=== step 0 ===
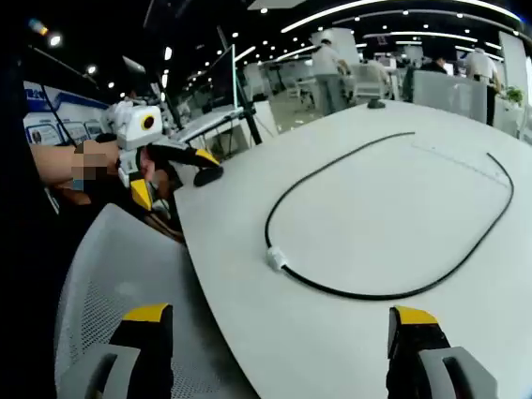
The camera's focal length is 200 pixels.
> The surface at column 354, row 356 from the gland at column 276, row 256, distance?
16.1 centimetres
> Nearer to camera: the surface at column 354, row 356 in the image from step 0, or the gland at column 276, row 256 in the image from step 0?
The surface at column 354, row 356 in the image from step 0
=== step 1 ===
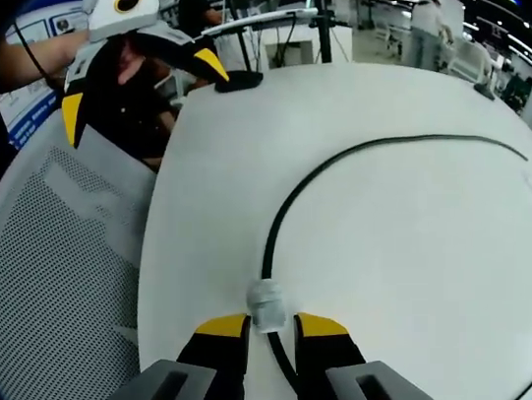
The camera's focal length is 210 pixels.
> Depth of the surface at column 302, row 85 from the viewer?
33.7 centimetres
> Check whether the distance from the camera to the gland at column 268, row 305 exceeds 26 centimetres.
No
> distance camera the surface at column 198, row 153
24.6 centimetres
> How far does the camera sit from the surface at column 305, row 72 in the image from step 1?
38.6 centimetres
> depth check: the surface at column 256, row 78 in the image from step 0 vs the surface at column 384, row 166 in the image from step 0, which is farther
The surface at column 256, row 78 in the image from step 0
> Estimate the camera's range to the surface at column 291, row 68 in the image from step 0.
480.9 centimetres
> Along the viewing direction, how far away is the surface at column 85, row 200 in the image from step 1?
16.5 centimetres
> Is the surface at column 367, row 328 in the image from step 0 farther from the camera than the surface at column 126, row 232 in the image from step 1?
No
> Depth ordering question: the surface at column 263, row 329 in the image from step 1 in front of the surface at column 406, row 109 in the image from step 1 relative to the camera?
Yes
